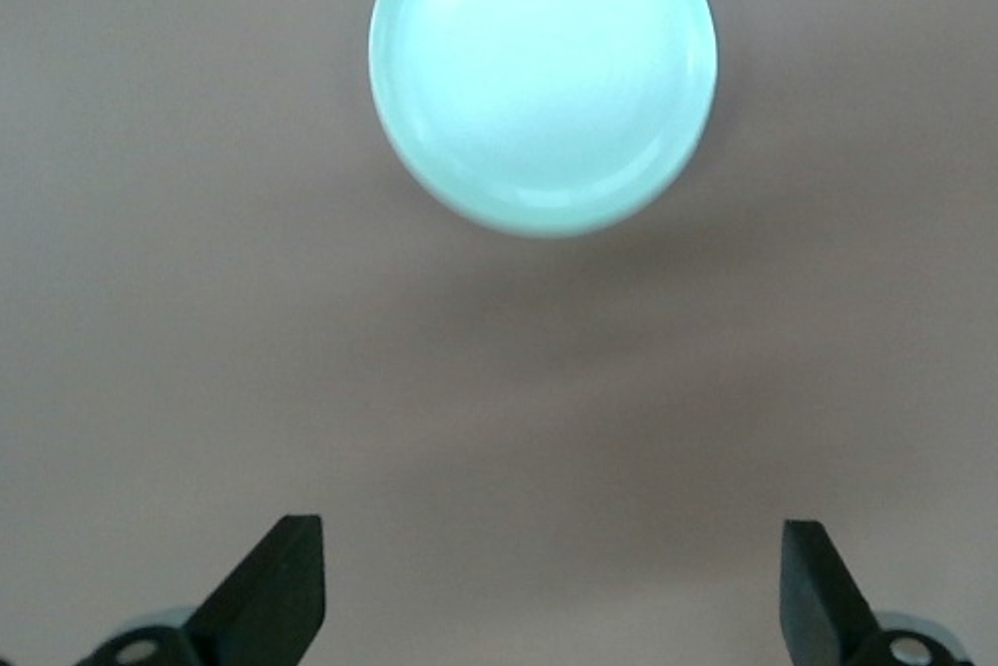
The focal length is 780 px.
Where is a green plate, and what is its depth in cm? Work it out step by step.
Pixel: (542, 55)
Endpoints: (370, 45), (716, 67)
Size in the image = sqrt((716 - 370)^2 + (67 - 45)^2) = 347 px
True size ≈ 18.9 cm
Depth = focal length * true size / size in the image = 780 * 18.9 / 347 = 42.5 cm
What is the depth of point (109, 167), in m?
0.444
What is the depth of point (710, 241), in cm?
46.5
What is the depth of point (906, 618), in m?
0.556
